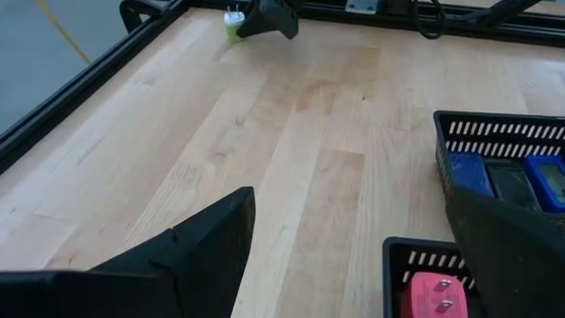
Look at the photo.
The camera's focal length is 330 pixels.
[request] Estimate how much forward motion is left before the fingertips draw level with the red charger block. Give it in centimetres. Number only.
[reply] 6.2
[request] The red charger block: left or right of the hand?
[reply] right
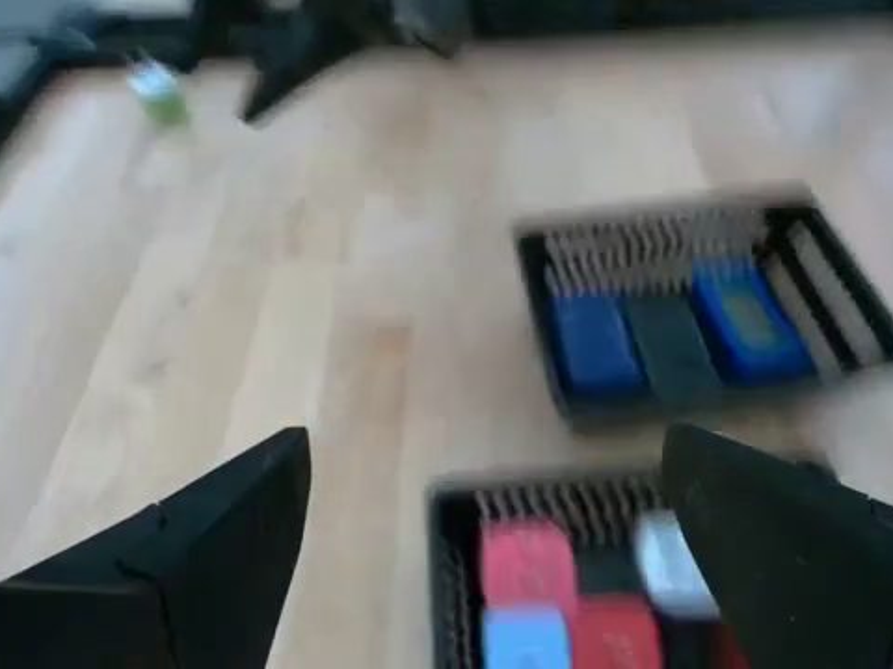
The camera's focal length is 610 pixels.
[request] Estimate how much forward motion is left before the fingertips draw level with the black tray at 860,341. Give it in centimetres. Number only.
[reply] 16.1
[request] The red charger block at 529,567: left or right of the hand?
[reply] right
